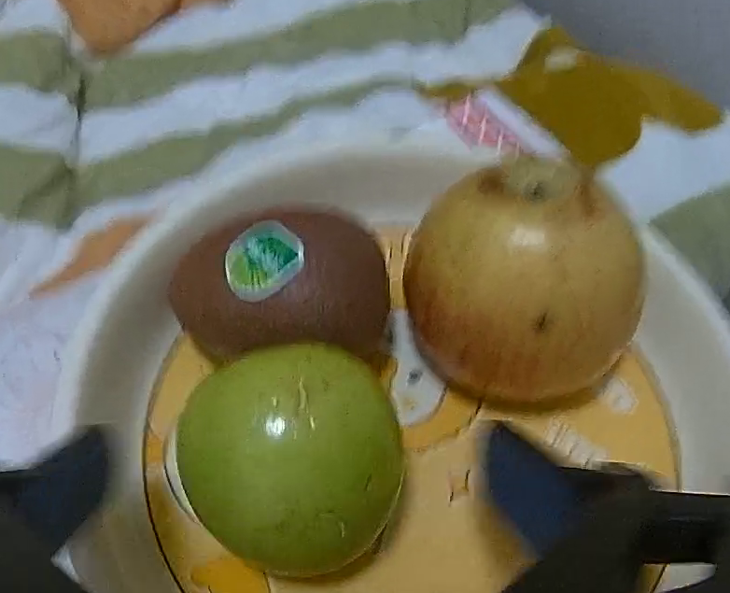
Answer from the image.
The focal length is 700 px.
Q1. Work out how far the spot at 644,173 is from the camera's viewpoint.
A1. approximately 43.8 cm

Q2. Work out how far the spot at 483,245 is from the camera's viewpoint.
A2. approximately 18.1 cm

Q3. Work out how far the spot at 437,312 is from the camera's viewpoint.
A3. approximately 19.2 cm

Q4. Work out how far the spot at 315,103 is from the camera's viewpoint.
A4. approximately 56.6 cm

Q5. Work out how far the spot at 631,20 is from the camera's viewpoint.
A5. approximately 78.2 cm

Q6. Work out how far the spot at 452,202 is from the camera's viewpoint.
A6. approximately 19.2 cm

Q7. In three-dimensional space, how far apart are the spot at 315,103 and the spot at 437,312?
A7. approximately 41.4 cm

